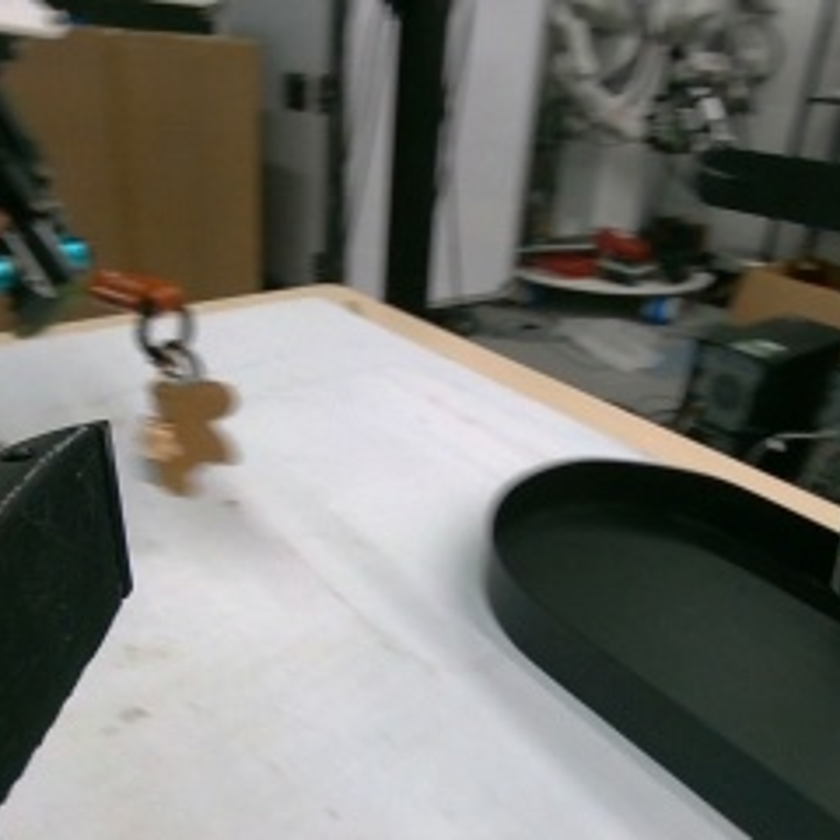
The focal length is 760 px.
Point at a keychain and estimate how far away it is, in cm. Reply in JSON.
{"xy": [183, 446], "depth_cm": 32.2}
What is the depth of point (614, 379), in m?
2.353
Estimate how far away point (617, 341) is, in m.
2.684
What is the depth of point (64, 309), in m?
0.336
